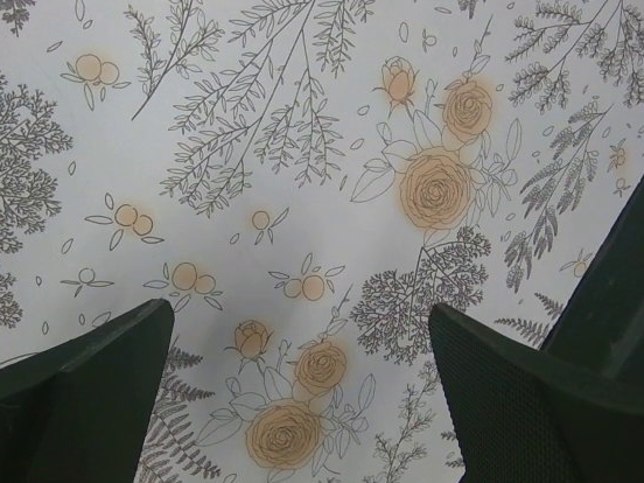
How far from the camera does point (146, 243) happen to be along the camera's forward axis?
198mm

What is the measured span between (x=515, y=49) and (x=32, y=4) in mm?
214

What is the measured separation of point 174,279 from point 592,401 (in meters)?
0.171

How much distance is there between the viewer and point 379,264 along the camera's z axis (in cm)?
23.0

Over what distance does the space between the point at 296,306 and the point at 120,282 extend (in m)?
0.082

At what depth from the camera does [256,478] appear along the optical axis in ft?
0.761

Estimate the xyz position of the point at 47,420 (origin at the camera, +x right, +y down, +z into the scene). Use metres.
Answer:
(-0.048, 0.031, 0.076)

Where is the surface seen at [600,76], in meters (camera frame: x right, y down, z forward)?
(0.145, -0.086, 0.246)

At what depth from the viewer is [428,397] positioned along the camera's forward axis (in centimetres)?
25.2

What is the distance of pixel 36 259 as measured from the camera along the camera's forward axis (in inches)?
7.35

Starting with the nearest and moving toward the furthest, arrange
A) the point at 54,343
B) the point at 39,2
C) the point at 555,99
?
1. the point at 39,2
2. the point at 54,343
3. the point at 555,99

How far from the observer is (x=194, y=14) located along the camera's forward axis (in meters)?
0.188

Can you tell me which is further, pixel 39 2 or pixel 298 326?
pixel 298 326

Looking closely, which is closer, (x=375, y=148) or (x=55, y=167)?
(x=55, y=167)

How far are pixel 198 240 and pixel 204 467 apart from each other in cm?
11.5

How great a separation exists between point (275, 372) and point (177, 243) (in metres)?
0.080

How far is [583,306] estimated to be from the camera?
0.884ft

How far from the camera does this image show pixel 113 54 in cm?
18.2

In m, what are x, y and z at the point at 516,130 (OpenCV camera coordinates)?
(0.098, -0.056, 0.238)

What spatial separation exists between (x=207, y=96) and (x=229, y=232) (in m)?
0.060

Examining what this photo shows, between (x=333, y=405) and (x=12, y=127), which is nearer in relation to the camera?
(x=12, y=127)

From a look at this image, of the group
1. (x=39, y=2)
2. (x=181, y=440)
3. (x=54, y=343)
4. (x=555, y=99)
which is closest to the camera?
(x=39, y=2)

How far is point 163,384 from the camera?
210 mm
